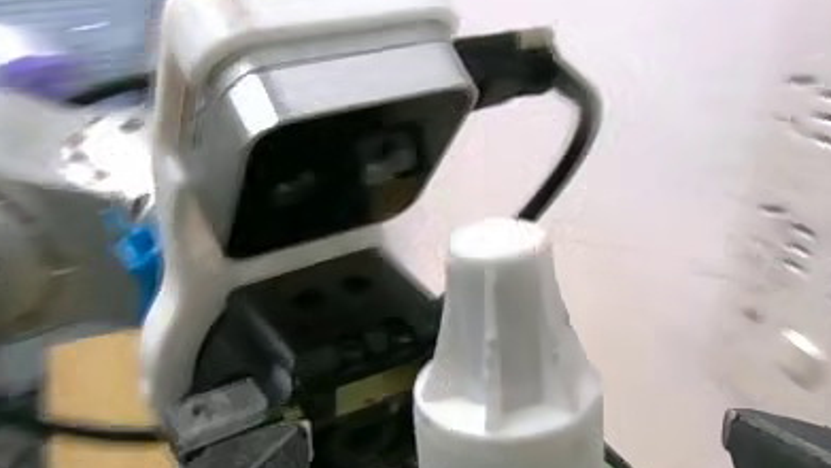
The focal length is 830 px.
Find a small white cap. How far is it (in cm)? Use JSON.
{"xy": [509, 390], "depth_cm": 9.8}
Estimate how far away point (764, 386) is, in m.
0.285
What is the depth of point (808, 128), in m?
0.238
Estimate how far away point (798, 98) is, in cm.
23.8
